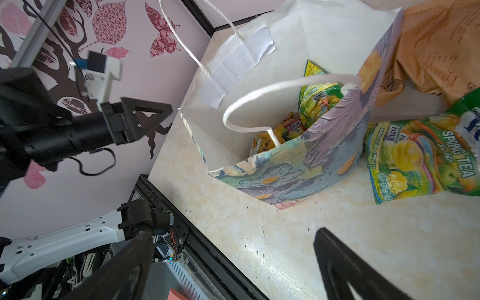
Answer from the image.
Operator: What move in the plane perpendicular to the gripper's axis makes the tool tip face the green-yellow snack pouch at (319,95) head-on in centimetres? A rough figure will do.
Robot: 14cm to the right, 3cm up
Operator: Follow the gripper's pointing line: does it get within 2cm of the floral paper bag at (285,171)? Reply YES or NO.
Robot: NO
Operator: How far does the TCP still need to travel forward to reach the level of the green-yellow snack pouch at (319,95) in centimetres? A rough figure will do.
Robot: 21cm
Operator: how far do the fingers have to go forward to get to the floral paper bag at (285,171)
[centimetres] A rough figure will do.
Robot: 8cm
